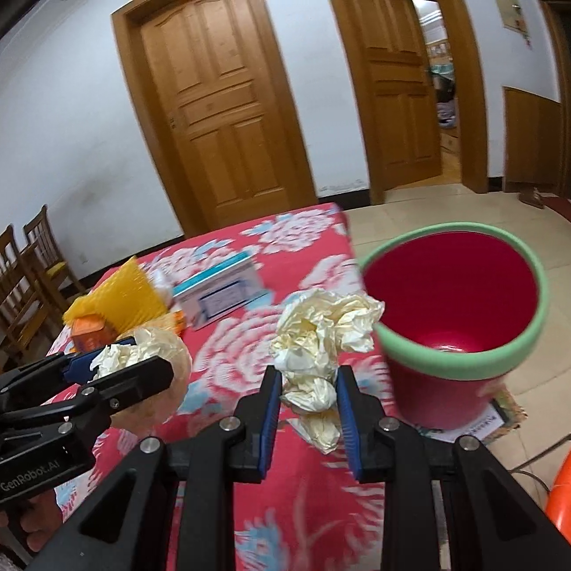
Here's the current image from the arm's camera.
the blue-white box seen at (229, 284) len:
8.6 cm
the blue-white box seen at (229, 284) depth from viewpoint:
26.3 cm
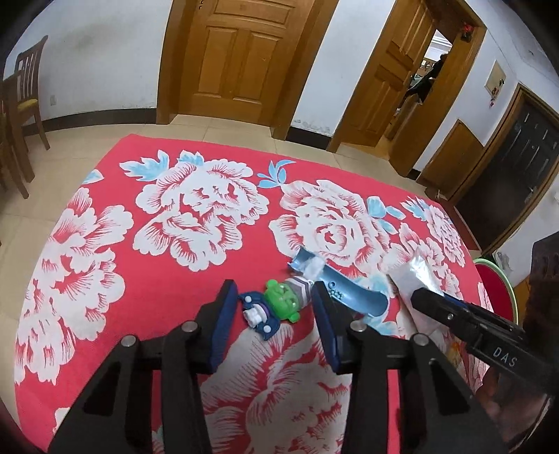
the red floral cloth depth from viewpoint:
14.6 cm
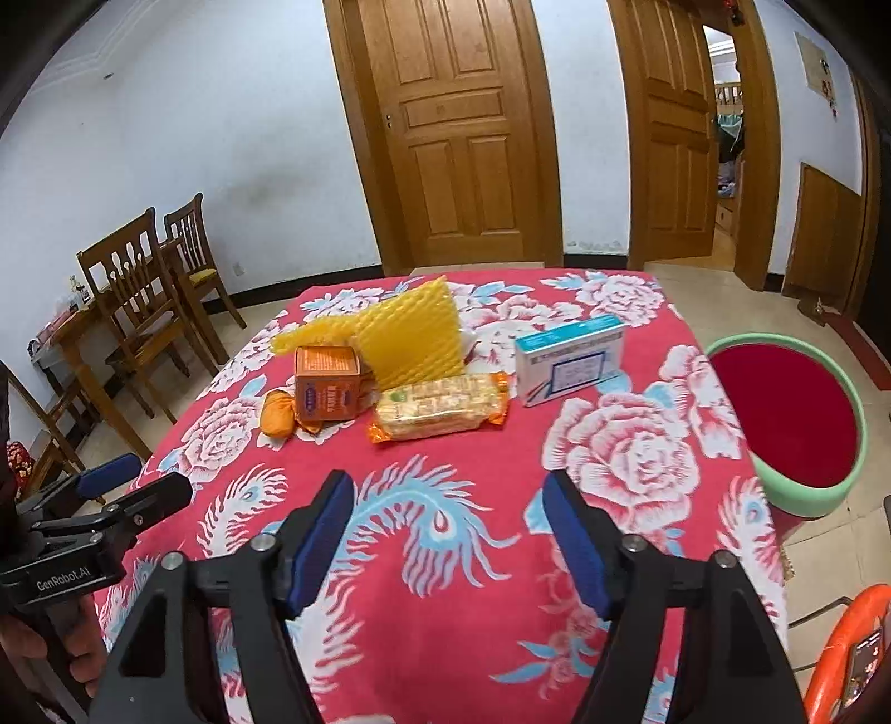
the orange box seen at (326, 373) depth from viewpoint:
23.6 cm
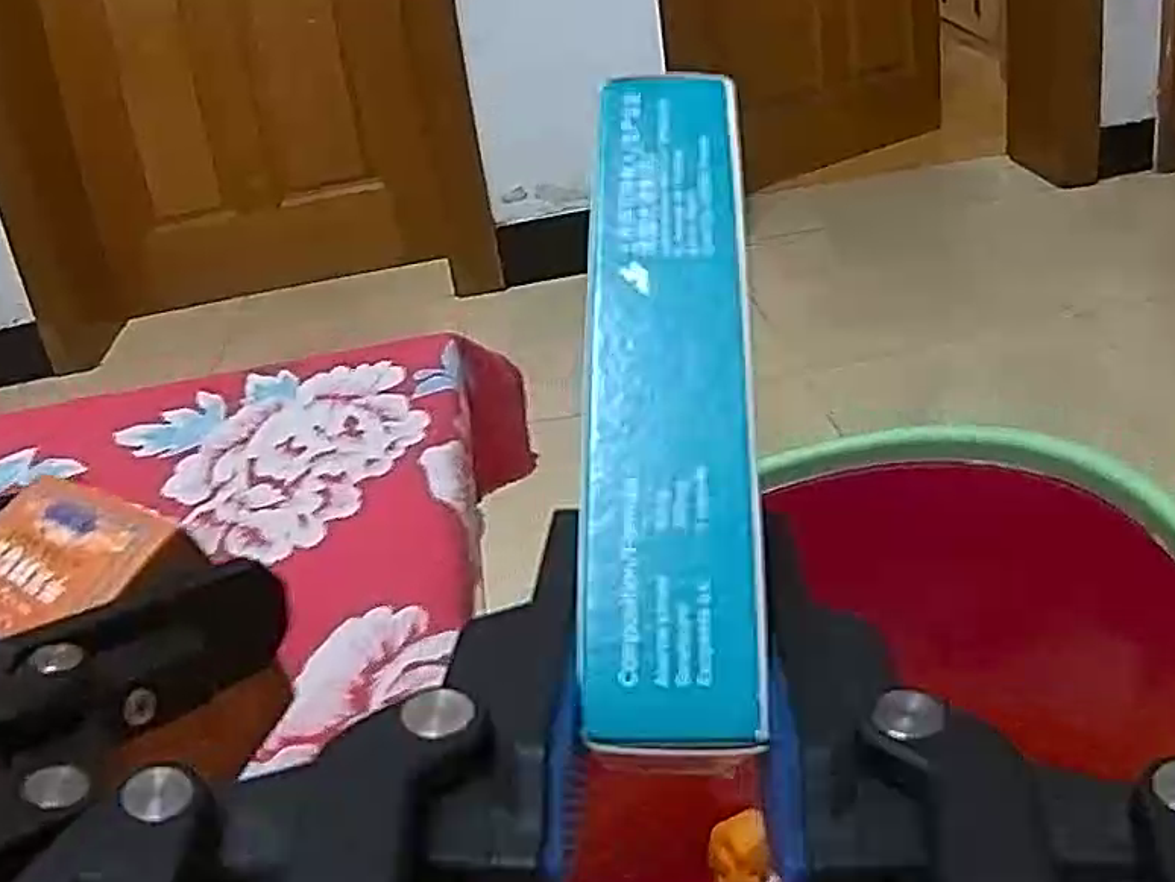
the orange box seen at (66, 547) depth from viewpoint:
11.7 cm
